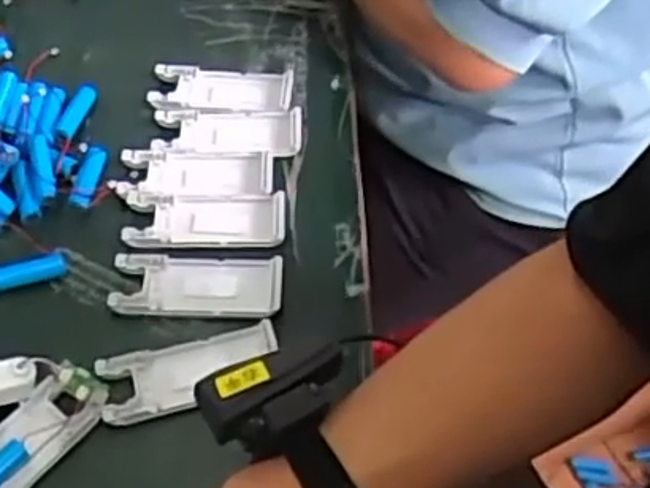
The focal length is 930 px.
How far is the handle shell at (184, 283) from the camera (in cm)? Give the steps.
Edge pixels: (108, 294), (282, 293)
True size: about 10.6 cm
Size in the image = sqrt((282 - 108)^2 + (294 - 293)^2) = 174 px
Distance = focal length * true size / size in the image = 930 * 10.6 / 174 = 56.7 cm
